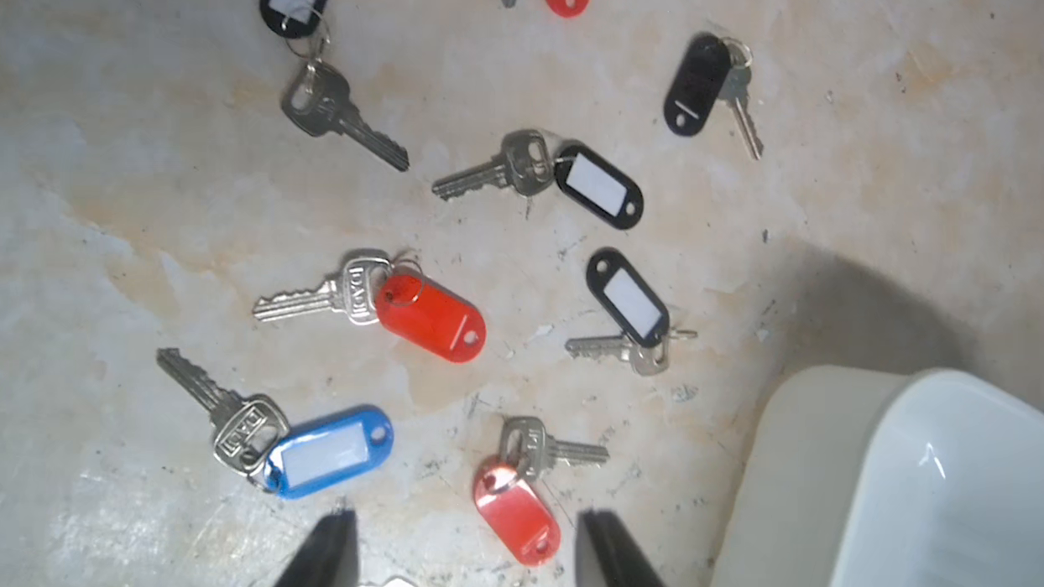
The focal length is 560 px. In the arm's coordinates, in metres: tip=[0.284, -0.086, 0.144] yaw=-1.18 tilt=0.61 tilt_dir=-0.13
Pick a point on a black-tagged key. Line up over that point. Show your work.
Black-tagged key: pixel (617, 283)
Going straight down, the gripper lands at: (374, 376)
Offset right in the picture ~ 0.106 m
Offset up in the picture ~ 0.031 m
Picture right, in the arm's axes = (cos(yaw), sin(yaw)) = (cos(-1.18), sin(-1.18)) = (0.381, -0.925)
Picture up, in the arm's axes = (-sin(yaw), cos(yaw)) = (0.925, 0.381)
Move = offset right * picture right + offset up * picture up = 0.106 * (0.381, -0.925) + 0.031 * (0.925, 0.381) = (0.069, -0.086) m
Target = tip + move = (0.284, -0.086) + (0.069, -0.086) = (0.353, -0.172) m
Length of the move = sqrt(0.069**2 + (-0.086)**2) = 0.110 m
Lined up before the move (within 0.02 m)? 0.110 >= 0.02, so no
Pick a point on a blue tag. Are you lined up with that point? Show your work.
Blue tag: pixel (337, 447)
Going straight down, the gripper lands at: (374, 376)
Offset right in the picture ~ -0.014 m
Offset up in the picture ~ -0.024 m
Picture right, in the arm's axes = (cos(yaw), sin(yaw)) = (cos(-1.18), sin(-1.18)) = (0.381, -0.925)
Picture up, in the arm's axes = (-sin(yaw), cos(yaw)) = (0.925, 0.381)
Move = offset right * picture right + offset up * picture up = -0.014 * (0.381, -0.925) + (-0.024) * (0.925, 0.381) = (-0.028, 0.004) m
Target = tip + move = (0.284, -0.086) + (-0.028, 0.004) = (0.256, -0.082) m
Length of the move = sqrt((-0.028)**2 + 0.004**2) = 0.028 m
Lined up (within 0.02 m)? 0.028 >= 0.02, so no
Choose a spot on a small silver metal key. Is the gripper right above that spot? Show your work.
Small silver metal key: pixel (326, 111)
Going straight down, the gripper lands at: (374, 376)
Offset right in the picture ~ -0.019 m
Offset up in the picture ~ 0.095 m
Picture right, in the arm's axes = (cos(yaw), sin(yaw)) = (cos(-1.18), sin(-1.18)) = (0.381, -0.925)
Picture up, in the arm's axes = (-sin(yaw), cos(yaw)) = (0.925, 0.381)
Move = offset right * picture right + offset up * picture up = -0.019 * (0.381, -0.925) + 0.095 * (0.925, 0.381) = (0.081, 0.054) m
Target = tip + move = (0.284, -0.086) + (0.081, 0.054) = (0.365, -0.032) m
Length of the move = sqrt(0.081**2 + 0.054**2) = 0.097 m
Lined up (within 0.02 m)? 0.097 >= 0.02, so no
